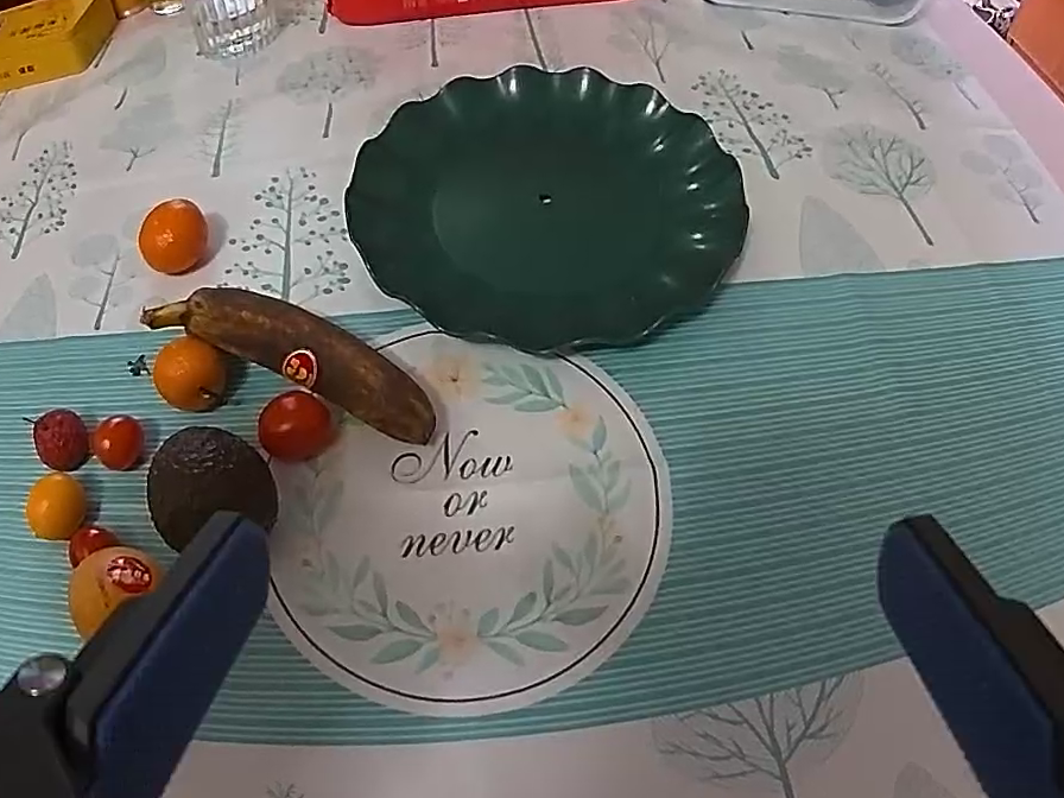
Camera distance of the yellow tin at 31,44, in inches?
Looks like 20.2 inches.

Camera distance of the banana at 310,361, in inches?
Looks like 13.3 inches.

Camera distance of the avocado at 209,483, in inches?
Looks like 10.9 inches.

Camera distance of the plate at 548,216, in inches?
Looks like 17.2 inches.

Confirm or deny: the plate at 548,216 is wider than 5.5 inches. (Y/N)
Y.

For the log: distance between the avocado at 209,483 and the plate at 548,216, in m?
Just about 0.250 metres.

